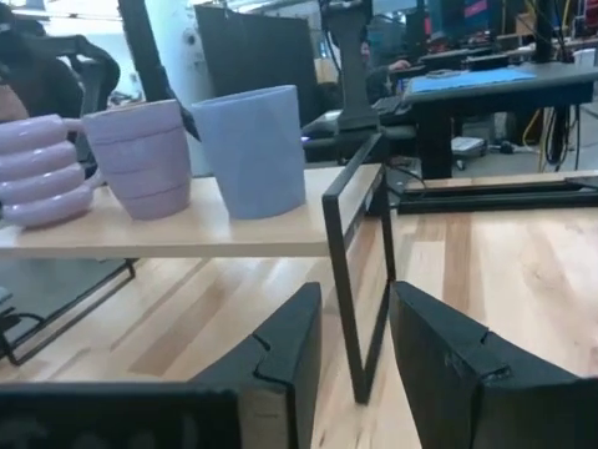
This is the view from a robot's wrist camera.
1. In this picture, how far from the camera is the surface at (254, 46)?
roughly 375.8 centimeters
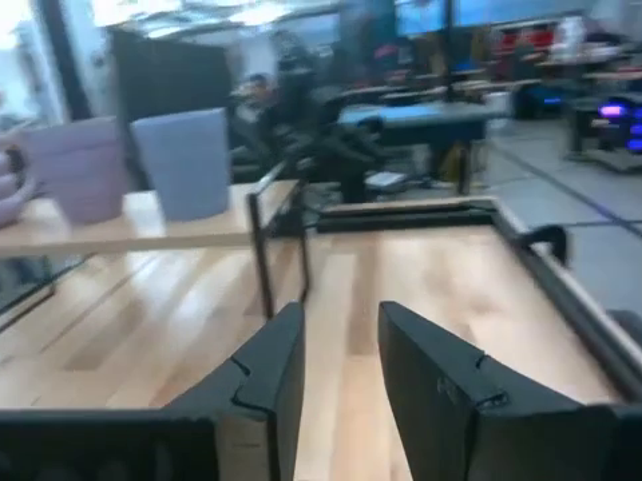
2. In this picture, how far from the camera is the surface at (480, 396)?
roughly 6.2 centimeters
